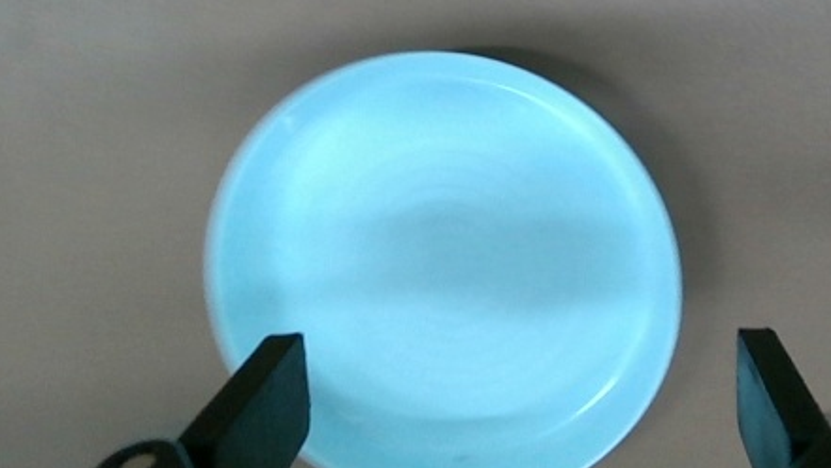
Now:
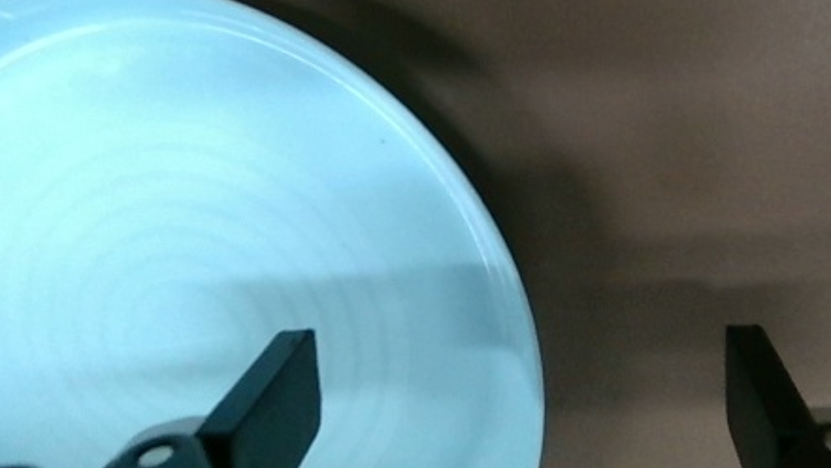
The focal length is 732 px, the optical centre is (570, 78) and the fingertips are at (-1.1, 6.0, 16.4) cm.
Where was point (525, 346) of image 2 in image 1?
[668, 261]
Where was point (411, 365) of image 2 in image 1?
[590, 278]
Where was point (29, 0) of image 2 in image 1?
[367, 69]
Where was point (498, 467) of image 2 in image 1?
[642, 349]
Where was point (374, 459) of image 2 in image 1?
[563, 344]
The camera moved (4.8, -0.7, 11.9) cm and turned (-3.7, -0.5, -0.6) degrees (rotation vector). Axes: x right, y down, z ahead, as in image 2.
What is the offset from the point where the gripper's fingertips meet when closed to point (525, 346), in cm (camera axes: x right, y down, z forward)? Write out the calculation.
Same point in image 1: (668, 261)
Lens distortion: small
Corrected for the turn = (668, 261) rotated by (3.7, 0.5, 0.6) degrees = (671, 213)
Parallax in x = 671 - 525 = 146 px
Pixels from centre = 671 - 570 = 101 px
Depth = (focal length * move right - pixels from centre * move ahead) / parallax = (732 * 4.8 - 101 * 11.9) / 146 = (3513.6 - 1201.9) / 146 = 2311.7 / 146 = 15.8 cm
Right of the camera = (x - centre x) * depth / focal length = (525 - 570) * 15.8 / 732 = -1.0 cm
Down from the camera = (y - centre y) * depth / focal length = (346 - 78) * 15.8 / 732 = 5.8 cm
Offset = (right, down, depth) - fingertips = (-1.0, 5.8, 15.8) - (-1.1, 6.0, 16.4) = (0.1, -0.2, -0.6) cm
Is that point where the fingertips would close? yes
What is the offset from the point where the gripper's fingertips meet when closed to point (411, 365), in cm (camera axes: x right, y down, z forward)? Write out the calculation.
Same point in image 1: (590, 278)
Lens distortion: small
Corrected for the turn = (590, 278) rotated by (3.7, 0.5, 0.6) degrees = (594, 228)
Parallax in x = 594 - 411 = 183 px
Pixels from centre = 594 - 570 = 24 px
Depth = (focal length * move right - pixels from centre * move ahead) / parallax = (732 * 4.8 - 24 * 11.9) / 183 = (3513.6 - 285.6) / 183 = 3228 / 183 = 17.6 cm
Right of the camera = (x - centre x) * depth / focal length = (411 - 570) * 17.6 / 732 = -3.8 cm
Down from the camera = (y - centre y) * depth / focal length = (365 - 78) * 17.6 / 732 = 6.9 cm
Offset = (right, down, depth) - fingertips = (-3.8, 6.9, 17.6) - (-1.1, 6.0, 16.4) = (-2.7, 0.9, 1.2) cm
Is that point where the fingertips would close? maybe
